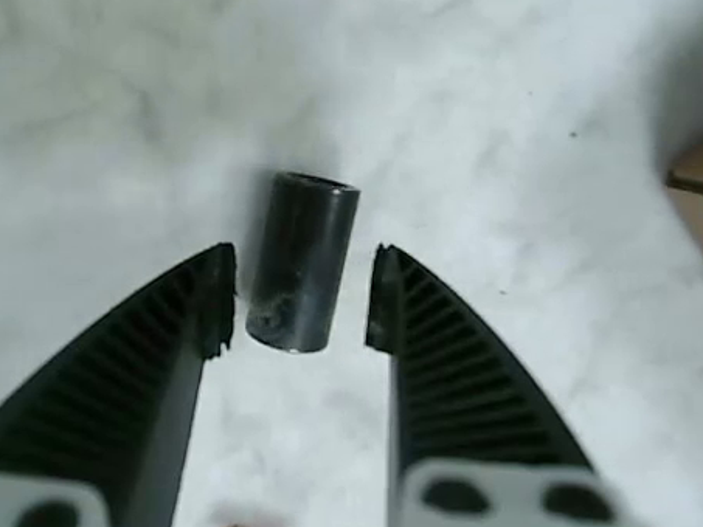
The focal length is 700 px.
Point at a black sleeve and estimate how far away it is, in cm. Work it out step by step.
Position in the image: (301, 258)
Edge pixels: (280, 350), (317, 177)
Size in the image = sqrt((317 - 280)^2 + (350 - 177)^2) = 177 px
Real size: about 3.5 cm
Depth = focal length * real size / size in the image = 700 * 3.5 / 177 = 13.8 cm
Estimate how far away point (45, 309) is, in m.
0.140
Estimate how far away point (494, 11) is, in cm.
14.8
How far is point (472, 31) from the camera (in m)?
0.148
